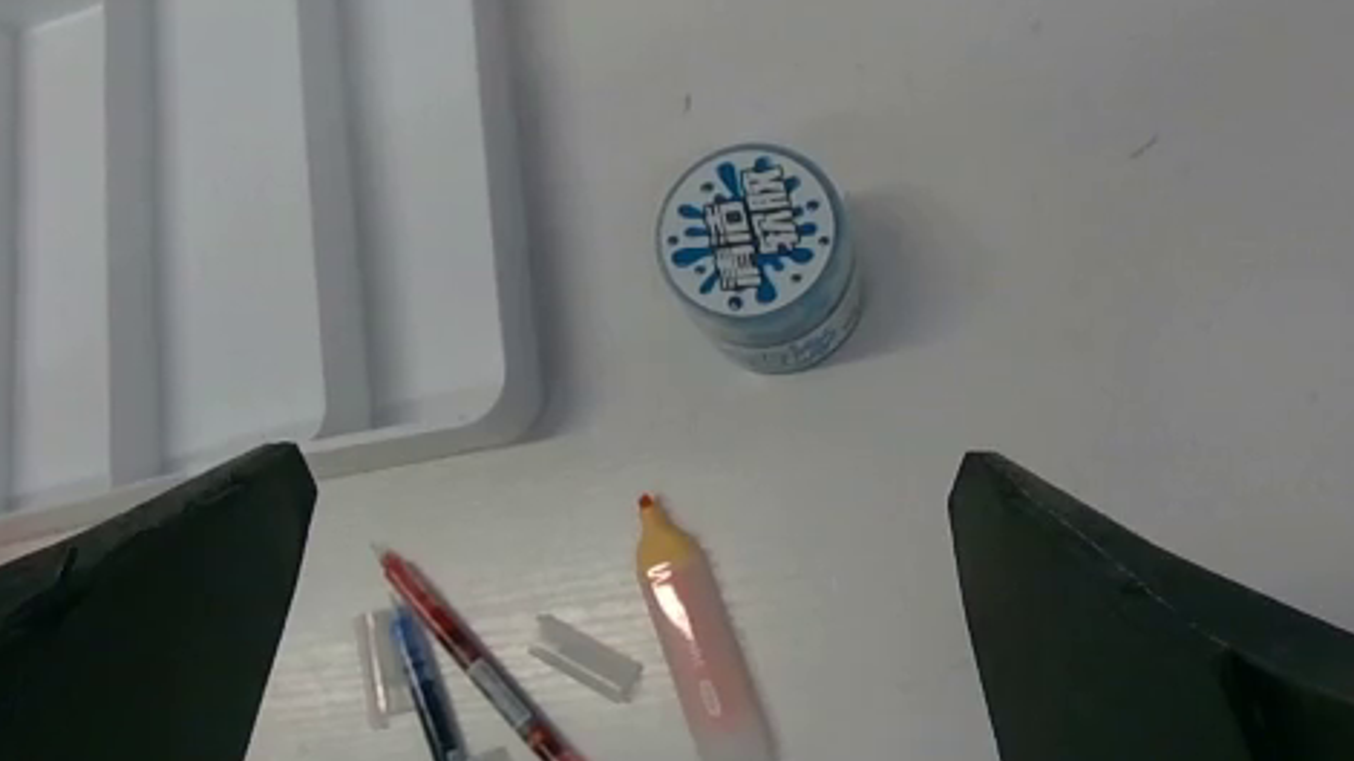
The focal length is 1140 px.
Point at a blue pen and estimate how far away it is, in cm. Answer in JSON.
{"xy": [427, 693], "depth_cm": 42.8}
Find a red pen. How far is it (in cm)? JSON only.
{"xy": [447, 626], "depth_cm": 43.1}
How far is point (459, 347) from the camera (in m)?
0.46
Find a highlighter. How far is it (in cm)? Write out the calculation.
Location: (730, 727)
Edge pixels: (663, 646), (731, 622)
Size in the image = √((731 - 663)² + (646 - 622)²) = 72 px
True size ≈ 2.6 cm
Distance from the camera = focal length · true size / size in the image = 1140 · 2.6 / 72 = 41.2 cm
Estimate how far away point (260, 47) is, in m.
0.53
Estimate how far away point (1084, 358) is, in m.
0.41
